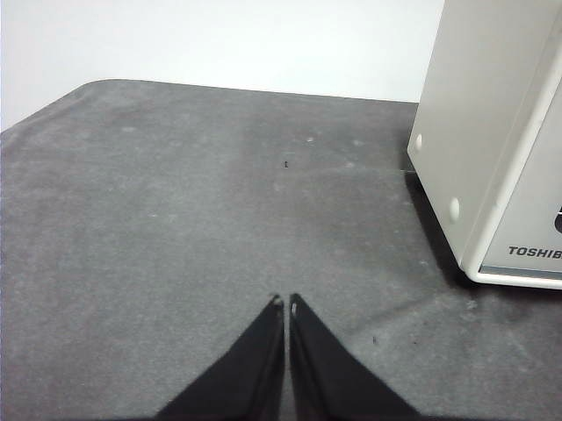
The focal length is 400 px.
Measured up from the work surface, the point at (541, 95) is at 15.4 cm.
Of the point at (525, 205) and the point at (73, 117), the point at (73, 117) is lower.
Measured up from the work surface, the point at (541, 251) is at 5.5 cm.
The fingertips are 11.6 cm off the work surface.
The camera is 20.8 cm above the work surface.
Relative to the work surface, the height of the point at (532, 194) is 9.7 cm.
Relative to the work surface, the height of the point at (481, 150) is 10.6 cm.
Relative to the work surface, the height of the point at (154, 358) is 0.0 cm.
